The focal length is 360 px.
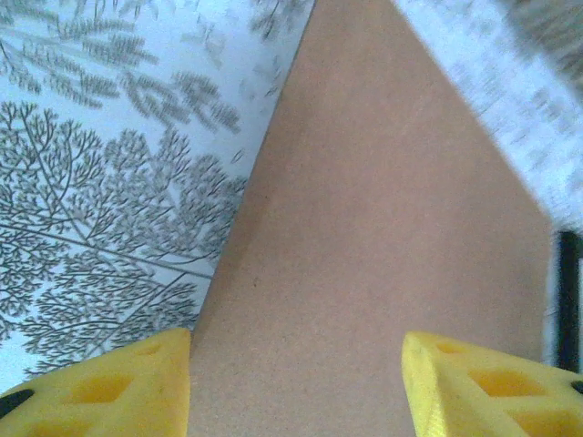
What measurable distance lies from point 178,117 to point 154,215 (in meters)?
0.041

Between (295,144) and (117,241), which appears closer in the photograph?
(117,241)

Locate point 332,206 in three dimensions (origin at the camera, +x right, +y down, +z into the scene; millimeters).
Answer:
(19, -7, 181)

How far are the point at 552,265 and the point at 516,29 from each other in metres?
0.222

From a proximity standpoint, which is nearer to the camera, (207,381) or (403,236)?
(207,381)

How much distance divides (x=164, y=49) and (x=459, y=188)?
0.670ft

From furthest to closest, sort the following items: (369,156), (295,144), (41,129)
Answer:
1. (369,156)
2. (295,144)
3. (41,129)

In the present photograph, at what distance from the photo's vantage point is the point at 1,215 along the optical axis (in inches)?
4.28

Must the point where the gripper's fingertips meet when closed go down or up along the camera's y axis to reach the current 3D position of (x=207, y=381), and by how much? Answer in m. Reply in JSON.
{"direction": "down", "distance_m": 0.029}

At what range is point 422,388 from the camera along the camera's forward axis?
0.265 feet

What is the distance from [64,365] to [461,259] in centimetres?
23.2

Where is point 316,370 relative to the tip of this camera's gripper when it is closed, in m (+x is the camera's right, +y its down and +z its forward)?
(0.009, 0.037, 0.074)

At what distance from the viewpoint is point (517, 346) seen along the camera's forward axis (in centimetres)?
28.5

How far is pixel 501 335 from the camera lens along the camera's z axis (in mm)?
271

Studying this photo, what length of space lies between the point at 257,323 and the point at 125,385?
8.4 cm

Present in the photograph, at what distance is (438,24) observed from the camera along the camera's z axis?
253 millimetres

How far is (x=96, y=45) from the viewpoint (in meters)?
0.128

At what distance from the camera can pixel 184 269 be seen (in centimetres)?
13.8

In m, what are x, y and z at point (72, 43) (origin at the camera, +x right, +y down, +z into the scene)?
(-0.078, -0.062, 0.124)

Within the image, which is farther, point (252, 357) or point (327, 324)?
point (327, 324)

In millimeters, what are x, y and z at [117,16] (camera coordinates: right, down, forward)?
(-67, -77, 133)

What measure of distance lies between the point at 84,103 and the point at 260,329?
111 millimetres

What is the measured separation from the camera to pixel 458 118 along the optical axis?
0.831 ft

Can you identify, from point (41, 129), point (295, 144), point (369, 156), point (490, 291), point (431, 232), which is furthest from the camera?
point (490, 291)

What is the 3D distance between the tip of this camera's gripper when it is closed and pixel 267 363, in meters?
0.067

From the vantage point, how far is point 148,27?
139mm

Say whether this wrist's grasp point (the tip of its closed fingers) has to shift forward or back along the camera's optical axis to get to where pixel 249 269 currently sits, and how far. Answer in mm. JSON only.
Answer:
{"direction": "forward", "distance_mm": 59}
